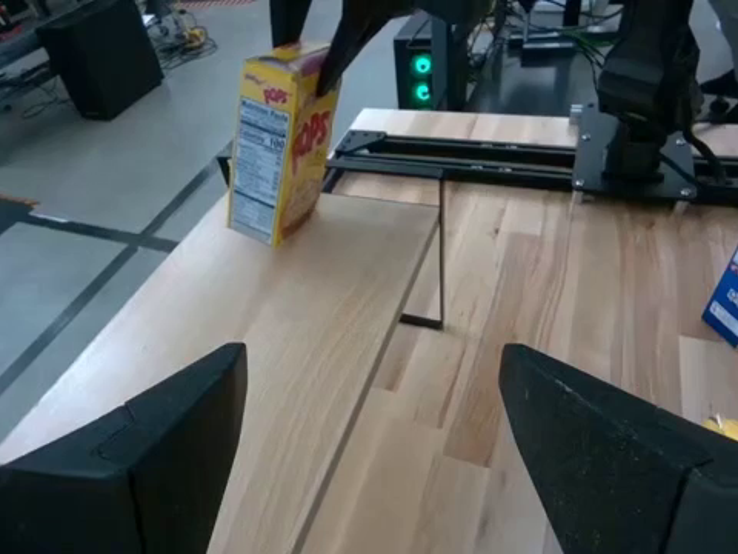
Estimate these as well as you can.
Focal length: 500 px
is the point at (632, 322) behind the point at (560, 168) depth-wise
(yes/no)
no
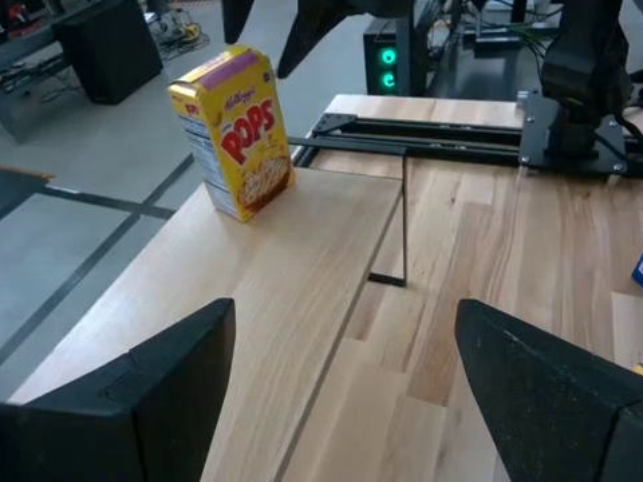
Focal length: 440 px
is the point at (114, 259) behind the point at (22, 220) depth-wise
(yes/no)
no
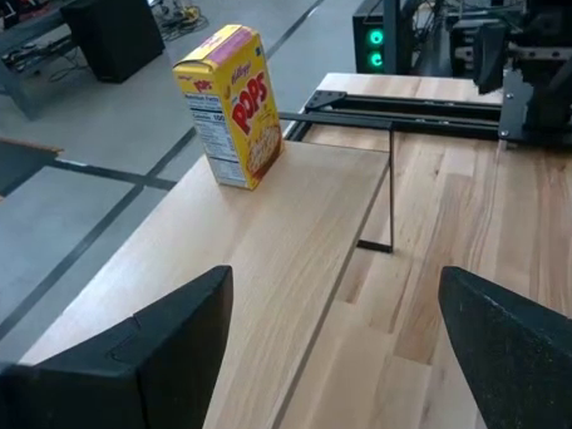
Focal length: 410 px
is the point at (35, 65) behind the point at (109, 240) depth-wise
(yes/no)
yes
